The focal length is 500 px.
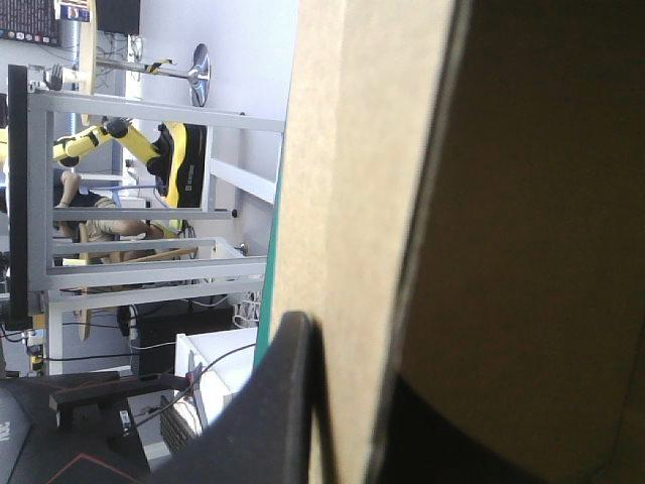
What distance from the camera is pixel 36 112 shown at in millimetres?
1185

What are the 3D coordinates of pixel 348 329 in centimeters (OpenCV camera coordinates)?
(0.5, 2.1, 9.2)

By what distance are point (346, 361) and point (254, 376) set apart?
17mm

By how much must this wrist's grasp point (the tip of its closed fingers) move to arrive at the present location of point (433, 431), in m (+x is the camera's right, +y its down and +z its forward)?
(0.014, -0.002, -0.051)

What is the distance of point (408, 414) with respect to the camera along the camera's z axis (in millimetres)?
74

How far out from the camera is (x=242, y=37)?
93.36 inches

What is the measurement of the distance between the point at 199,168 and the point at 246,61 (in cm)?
56.6

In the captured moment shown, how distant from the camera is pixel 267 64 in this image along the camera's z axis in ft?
7.203

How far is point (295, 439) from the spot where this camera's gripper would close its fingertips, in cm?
5.2

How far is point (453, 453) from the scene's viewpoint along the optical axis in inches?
2.49

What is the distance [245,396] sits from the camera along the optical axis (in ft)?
0.266

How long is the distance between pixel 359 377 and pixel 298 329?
23 millimetres

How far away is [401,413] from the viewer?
7.4cm

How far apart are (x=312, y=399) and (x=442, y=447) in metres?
0.034

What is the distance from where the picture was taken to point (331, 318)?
0.097 metres

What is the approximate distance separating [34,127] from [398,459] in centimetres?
133.9

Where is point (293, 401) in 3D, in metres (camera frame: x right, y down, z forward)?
(-0.004, 0.029, 0.079)

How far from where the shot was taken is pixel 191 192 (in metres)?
2.468

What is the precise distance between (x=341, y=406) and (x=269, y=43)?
2.239 meters

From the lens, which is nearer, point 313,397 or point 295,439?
point 295,439

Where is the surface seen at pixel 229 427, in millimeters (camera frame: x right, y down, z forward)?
(-13, 30, 72)
